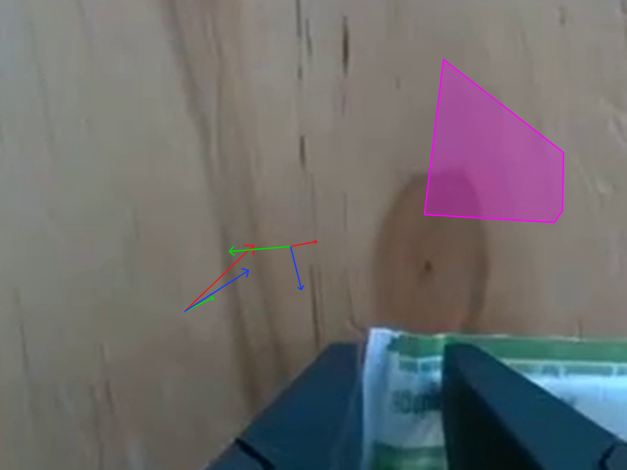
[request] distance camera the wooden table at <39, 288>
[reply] roughly 10.7 cm
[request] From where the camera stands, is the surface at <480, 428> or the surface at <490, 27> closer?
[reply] the surface at <480, 428>
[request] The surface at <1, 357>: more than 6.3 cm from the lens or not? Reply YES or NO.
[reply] YES
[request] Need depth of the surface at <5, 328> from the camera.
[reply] roughly 10.7 cm
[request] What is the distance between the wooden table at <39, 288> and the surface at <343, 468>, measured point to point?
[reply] roughly 5.5 cm
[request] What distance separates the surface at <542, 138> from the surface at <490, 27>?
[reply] roughly 1.8 cm
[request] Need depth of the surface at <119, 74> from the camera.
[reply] roughly 10.8 cm
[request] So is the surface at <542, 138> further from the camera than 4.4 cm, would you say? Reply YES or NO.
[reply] YES
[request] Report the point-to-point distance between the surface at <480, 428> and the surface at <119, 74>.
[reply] roughly 6.7 cm
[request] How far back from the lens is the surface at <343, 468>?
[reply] roughly 7.2 cm
